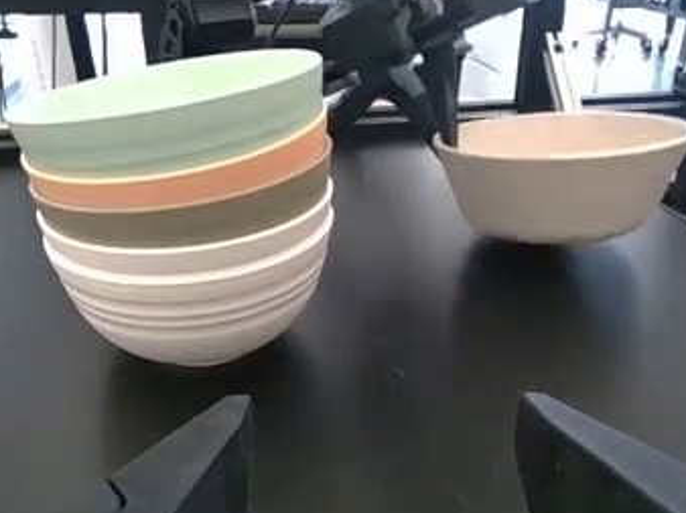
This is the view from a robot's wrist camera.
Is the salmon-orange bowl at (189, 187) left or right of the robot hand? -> Left
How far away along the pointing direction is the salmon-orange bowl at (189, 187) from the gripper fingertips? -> 7.3 in
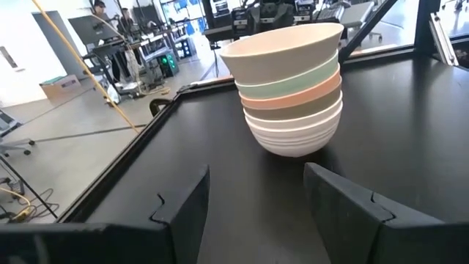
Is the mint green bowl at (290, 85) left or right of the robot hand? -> Right
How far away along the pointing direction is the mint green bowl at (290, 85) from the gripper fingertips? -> 8.0 in
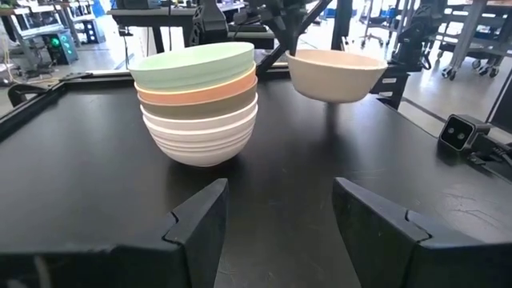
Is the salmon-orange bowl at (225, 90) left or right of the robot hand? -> Left
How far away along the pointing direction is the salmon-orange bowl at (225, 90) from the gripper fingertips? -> 7.7 in
